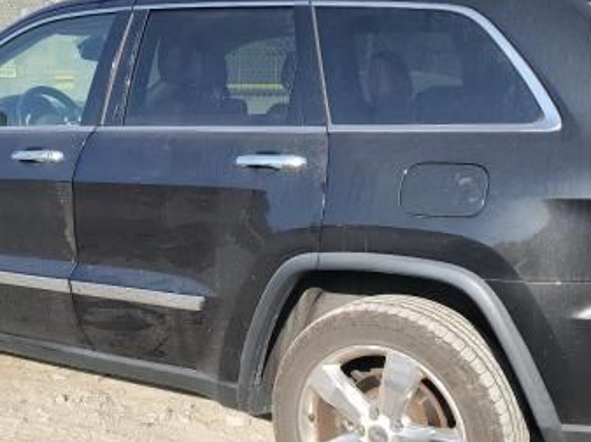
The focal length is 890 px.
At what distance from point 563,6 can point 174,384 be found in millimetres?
1879

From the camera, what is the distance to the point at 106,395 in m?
4.15

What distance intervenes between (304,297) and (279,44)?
0.89 metres

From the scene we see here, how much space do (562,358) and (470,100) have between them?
819mm

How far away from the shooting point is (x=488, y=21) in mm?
2753

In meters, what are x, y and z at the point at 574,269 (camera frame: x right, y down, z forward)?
(0.77, 0.13, 2.49)

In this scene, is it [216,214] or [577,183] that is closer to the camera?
[577,183]

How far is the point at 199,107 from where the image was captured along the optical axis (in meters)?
3.29

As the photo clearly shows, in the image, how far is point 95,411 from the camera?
3.96 metres

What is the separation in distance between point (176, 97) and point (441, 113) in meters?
1.06

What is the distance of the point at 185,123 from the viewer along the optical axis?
3.27m

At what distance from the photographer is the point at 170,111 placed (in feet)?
10.9

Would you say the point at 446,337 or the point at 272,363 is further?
the point at 272,363

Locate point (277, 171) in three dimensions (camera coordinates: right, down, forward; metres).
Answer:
(-0.06, -0.16, 2.97)

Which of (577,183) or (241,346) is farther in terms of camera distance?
(241,346)

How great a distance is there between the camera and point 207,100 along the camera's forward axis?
3.29m

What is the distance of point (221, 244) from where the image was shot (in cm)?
306

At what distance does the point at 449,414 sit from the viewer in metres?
2.76

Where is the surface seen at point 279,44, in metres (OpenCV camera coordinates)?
(-0.06, -0.62, 3.18)

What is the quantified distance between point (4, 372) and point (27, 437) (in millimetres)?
857

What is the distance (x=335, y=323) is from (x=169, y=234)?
723 millimetres
